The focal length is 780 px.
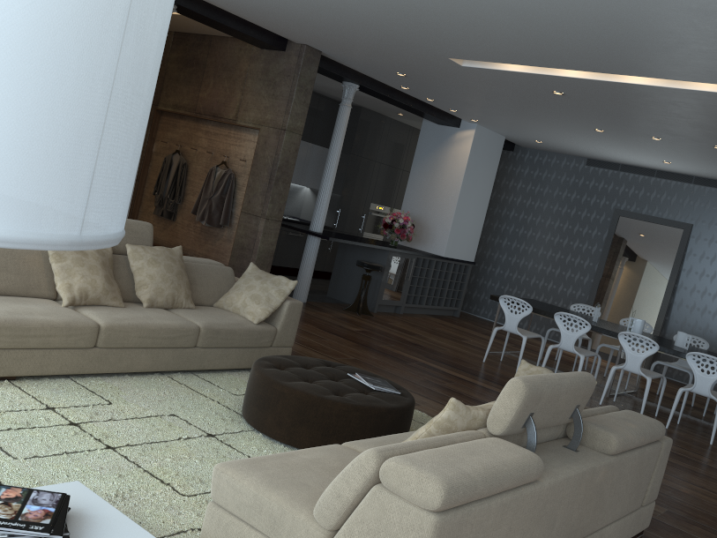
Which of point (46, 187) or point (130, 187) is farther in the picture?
point (130, 187)

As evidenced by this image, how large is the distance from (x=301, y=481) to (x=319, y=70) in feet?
24.0

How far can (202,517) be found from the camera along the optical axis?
11.0 feet

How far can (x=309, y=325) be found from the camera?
869cm

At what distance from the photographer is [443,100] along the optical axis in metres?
10.2

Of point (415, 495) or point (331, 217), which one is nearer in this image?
point (415, 495)

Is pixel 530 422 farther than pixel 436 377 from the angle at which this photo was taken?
No

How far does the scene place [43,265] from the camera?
511 centimetres

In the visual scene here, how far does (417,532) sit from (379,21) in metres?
5.12

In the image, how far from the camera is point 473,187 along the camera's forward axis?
1201 centimetres

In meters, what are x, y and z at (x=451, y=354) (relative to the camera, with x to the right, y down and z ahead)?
(1.08, 0.99, 8.98)

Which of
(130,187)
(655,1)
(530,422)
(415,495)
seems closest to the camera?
(130,187)

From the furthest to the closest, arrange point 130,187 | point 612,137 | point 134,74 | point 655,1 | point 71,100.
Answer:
point 612,137
point 655,1
point 130,187
point 134,74
point 71,100

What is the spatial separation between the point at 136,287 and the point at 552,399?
328 centimetres

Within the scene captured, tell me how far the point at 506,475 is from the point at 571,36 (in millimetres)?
3885

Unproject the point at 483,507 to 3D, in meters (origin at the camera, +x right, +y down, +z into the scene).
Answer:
(0.43, 0.81, 2.67)

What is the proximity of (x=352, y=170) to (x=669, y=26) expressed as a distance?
8.67 m

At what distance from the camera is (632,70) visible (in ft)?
20.1

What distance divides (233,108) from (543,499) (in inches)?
280

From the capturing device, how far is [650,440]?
407 centimetres

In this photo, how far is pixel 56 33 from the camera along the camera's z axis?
0.78m

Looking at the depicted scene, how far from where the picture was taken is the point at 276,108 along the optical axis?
880cm

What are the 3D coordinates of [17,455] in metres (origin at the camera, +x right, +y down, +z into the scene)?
(-1.52, 0.83, 3.54)
